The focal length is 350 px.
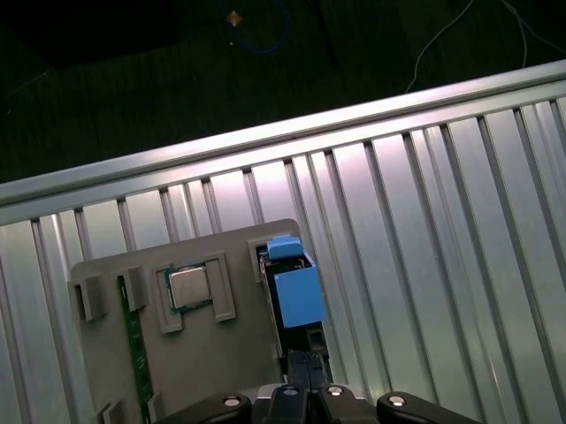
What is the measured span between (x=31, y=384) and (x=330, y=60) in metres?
1.137

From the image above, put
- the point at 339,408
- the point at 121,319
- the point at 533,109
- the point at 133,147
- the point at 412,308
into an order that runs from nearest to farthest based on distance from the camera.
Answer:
the point at 339,408 < the point at 121,319 < the point at 412,308 < the point at 533,109 < the point at 133,147

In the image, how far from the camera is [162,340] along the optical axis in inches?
11.97

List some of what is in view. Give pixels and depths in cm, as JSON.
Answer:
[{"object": "dark floor", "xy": [107, 71], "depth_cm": 110.3}]

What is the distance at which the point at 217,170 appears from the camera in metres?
0.325

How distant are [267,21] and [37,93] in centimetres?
76.7

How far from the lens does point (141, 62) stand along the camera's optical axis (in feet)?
3.651

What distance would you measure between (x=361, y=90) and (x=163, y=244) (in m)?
1.005

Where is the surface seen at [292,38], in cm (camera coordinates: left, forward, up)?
(-3.0, 114.8, 58.6)

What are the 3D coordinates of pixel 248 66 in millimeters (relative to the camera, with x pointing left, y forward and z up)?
(114, 1129, 484)

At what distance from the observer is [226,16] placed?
3.753 feet

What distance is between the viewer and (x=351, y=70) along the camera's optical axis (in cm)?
115.0

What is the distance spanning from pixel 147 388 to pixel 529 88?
458 millimetres

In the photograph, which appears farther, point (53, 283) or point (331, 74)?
point (331, 74)

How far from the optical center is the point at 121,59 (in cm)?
111.0

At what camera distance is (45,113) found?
108.1 cm

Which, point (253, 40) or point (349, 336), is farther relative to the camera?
point (253, 40)

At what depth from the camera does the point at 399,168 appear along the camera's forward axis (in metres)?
0.335
